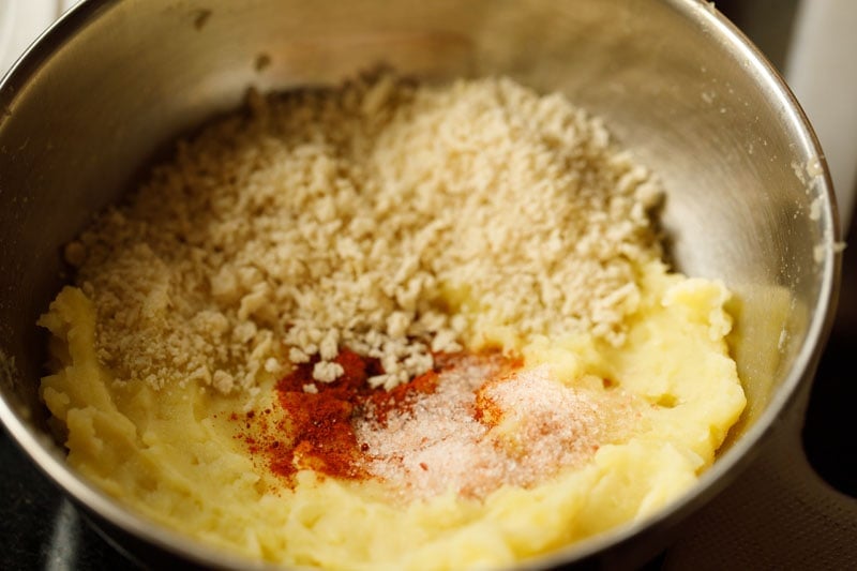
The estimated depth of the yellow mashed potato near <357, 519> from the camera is 307 millimeters.
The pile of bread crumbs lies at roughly 375 millimeters from the camera.
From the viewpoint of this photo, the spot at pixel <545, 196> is 370 millimeters away.
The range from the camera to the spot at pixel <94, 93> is 362 millimeters.
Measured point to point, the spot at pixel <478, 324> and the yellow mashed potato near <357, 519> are 76 millimeters apart.
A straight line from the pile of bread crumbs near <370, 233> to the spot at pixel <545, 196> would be 50 millimeters long.
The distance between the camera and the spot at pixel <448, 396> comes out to 348 millimeters.
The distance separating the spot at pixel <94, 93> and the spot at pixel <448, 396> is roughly 126 millimeters.
